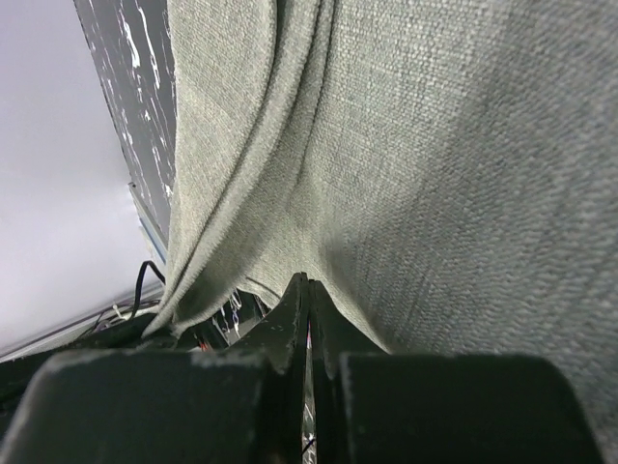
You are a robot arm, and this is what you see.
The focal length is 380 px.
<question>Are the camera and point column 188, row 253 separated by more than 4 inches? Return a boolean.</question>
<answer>True</answer>
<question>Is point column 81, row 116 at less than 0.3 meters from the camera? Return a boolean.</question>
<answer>False</answer>
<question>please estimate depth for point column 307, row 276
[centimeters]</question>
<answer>About 15.8 centimeters.</answer>
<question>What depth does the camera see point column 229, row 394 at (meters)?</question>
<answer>Around 0.032 meters.</answer>
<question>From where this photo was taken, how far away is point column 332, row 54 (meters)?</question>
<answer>Looks like 0.103 meters.</answer>
